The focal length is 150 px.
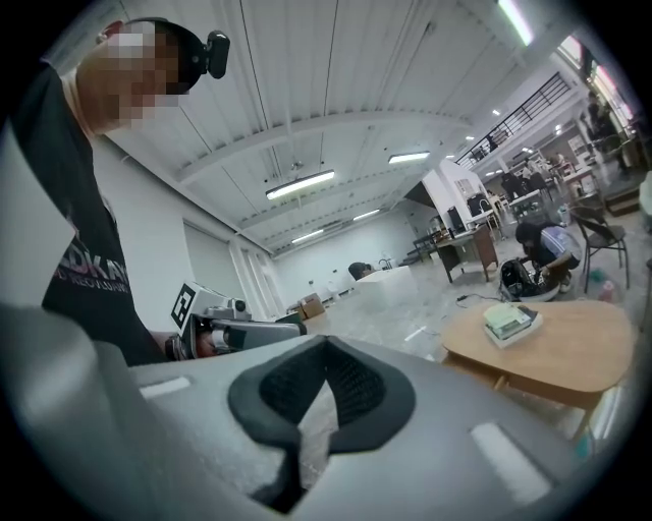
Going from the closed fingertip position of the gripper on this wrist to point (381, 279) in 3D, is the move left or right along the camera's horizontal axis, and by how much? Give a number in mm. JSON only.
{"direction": "right", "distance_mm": 1052}

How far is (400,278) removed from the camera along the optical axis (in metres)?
2.846

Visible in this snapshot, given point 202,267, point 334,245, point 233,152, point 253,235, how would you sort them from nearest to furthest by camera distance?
1. point 233,152
2. point 202,267
3. point 253,235
4. point 334,245

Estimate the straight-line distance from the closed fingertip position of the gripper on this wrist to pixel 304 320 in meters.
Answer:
5.035

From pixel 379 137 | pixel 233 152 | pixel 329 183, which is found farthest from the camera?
pixel 329 183

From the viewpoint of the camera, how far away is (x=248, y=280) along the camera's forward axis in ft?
9.670

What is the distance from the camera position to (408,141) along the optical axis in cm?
263.6

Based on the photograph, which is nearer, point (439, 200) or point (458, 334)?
point (458, 334)

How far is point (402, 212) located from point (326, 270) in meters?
3.531

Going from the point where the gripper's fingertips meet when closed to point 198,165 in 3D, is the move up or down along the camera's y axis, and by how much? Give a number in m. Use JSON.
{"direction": "up", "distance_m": 1.202}

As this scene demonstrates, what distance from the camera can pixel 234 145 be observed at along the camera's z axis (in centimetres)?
141.8

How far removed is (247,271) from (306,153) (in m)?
2.522

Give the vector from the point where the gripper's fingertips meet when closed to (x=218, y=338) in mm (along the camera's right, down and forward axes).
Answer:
(-118, 37, 37)

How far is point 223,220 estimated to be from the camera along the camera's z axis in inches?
99.06

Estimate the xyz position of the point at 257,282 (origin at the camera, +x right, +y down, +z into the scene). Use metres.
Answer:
(-1.864, 0.590, 3.829)

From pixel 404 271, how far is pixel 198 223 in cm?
383.1

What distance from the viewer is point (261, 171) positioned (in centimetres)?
209.6

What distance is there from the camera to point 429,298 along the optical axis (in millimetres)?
2278

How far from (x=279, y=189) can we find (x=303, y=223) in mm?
2657

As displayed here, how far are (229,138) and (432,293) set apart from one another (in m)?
3.792

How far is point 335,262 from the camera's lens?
16.690ft

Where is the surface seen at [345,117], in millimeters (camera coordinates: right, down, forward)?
(238, -1895, 1598)

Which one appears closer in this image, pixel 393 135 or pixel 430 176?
pixel 393 135

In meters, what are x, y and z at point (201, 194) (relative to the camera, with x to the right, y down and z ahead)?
(-1.956, -1.010, 1.874)

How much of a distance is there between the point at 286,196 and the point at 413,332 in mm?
3323

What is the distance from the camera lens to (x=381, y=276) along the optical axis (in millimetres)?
3162
